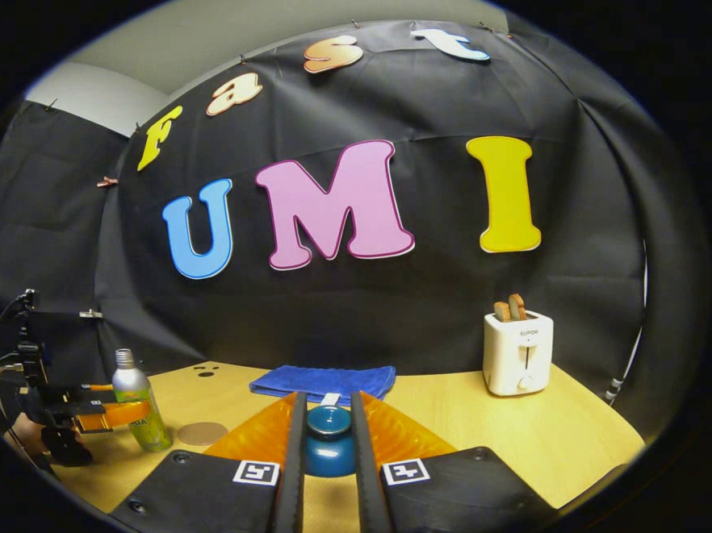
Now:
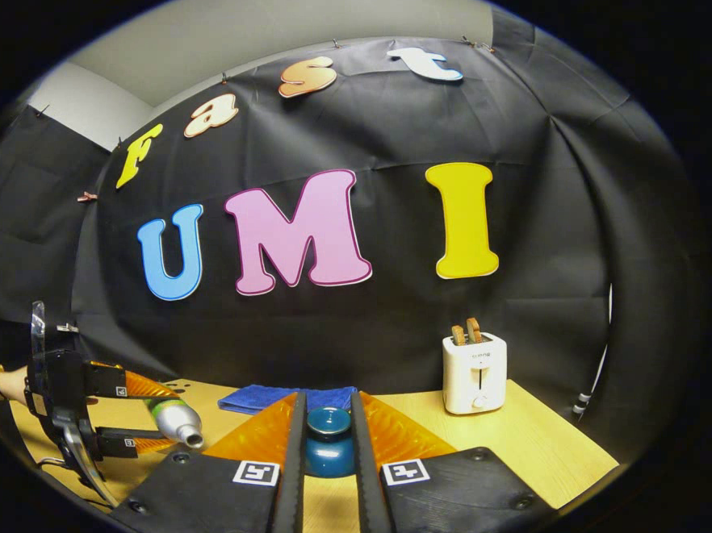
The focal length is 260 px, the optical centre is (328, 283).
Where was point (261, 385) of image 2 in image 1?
[294, 365]
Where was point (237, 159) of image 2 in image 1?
[266, 133]
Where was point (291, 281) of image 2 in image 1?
[329, 254]
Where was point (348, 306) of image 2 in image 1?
[389, 280]
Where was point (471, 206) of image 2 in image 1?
[513, 179]
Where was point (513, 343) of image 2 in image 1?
[559, 320]
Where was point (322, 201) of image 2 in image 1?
[360, 172]
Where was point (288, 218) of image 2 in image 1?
[324, 189]
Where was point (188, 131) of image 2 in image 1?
[210, 110]
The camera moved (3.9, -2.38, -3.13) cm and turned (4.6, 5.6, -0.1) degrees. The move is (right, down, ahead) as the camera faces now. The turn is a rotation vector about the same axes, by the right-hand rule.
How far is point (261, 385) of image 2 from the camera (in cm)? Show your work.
Match in image 1: (294, 365)
Lens distortion: too large to triangulate
Depth: about 77.2 cm
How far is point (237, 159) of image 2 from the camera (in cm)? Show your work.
Match in image 1: (266, 133)
Lens distortion: too large to triangulate
Depth: about 77.1 cm
